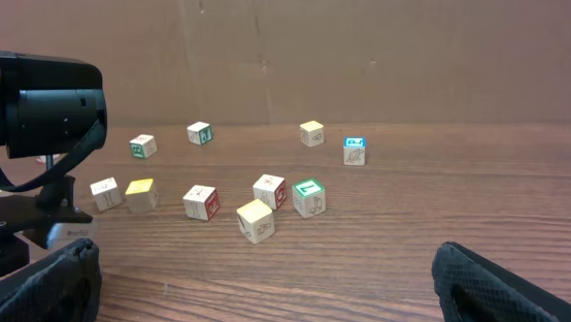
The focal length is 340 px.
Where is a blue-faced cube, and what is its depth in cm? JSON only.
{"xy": [354, 142], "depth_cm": 48.0}
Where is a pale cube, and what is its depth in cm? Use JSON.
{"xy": [200, 198], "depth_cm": 40.0}
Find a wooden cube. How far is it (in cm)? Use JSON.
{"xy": [255, 213], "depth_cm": 36.3}
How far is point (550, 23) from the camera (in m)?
0.494
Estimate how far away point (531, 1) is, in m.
0.488
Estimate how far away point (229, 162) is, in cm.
53.5
